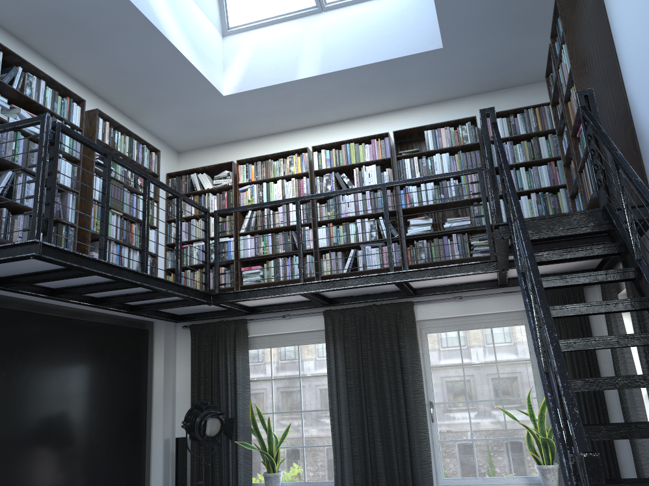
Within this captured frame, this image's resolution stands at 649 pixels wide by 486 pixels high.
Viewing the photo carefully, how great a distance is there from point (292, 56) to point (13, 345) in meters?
3.59

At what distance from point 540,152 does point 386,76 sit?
167 centimetres

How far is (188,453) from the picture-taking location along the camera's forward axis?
6180 mm

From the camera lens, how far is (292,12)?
5.77 meters

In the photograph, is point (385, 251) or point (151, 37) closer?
point (151, 37)

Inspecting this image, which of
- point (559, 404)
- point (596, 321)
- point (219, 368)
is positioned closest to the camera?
point (559, 404)

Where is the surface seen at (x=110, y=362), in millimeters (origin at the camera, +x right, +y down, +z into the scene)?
(-2046, 1141, 5562)

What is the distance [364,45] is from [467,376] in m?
3.37

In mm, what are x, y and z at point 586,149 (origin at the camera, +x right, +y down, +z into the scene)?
(1741, -626, 3817)

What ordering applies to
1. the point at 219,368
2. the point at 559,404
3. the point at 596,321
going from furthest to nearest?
1. the point at 219,368
2. the point at 596,321
3. the point at 559,404

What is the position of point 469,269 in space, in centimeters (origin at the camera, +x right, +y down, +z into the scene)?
(121, 22, 484)

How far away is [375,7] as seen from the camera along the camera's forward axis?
5543 millimetres

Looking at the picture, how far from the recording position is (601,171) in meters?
3.66

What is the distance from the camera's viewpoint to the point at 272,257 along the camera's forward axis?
6.22 meters

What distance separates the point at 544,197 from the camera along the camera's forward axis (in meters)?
5.44

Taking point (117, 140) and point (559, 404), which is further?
point (117, 140)

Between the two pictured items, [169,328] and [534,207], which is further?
[169,328]

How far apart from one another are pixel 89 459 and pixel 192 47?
381 centimetres

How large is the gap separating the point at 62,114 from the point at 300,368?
11.1 feet

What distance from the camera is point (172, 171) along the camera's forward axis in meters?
6.89

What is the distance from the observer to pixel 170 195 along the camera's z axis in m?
6.64

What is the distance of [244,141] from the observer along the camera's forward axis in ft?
22.5

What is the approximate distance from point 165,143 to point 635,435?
587cm
